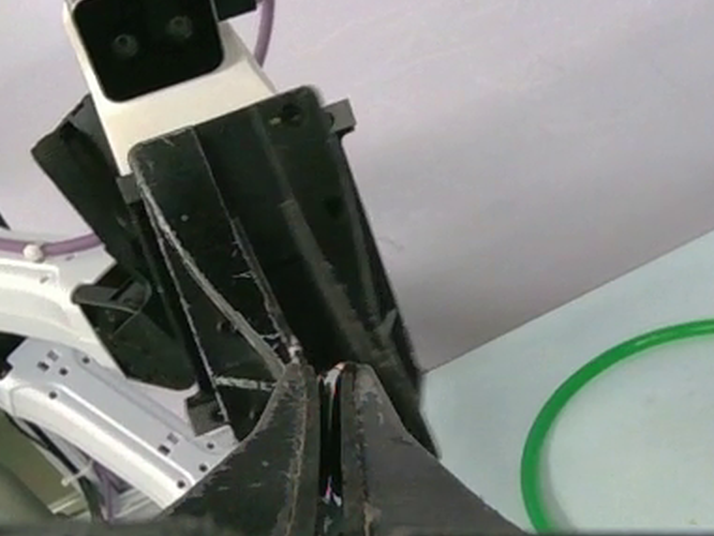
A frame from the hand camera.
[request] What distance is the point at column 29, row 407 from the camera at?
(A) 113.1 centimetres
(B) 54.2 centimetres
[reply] (B) 54.2 centimetres
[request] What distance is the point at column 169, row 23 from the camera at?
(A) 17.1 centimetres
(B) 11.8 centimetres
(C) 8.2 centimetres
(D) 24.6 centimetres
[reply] (D) 24.6 centimetres
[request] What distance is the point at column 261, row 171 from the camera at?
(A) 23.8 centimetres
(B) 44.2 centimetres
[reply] (A) 23.8 centimetres
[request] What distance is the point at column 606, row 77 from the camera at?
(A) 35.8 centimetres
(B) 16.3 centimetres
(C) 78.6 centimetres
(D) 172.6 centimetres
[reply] (C) 78.6 centimetres
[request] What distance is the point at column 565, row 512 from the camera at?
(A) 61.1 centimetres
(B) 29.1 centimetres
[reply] (A) 61.1 centimetres
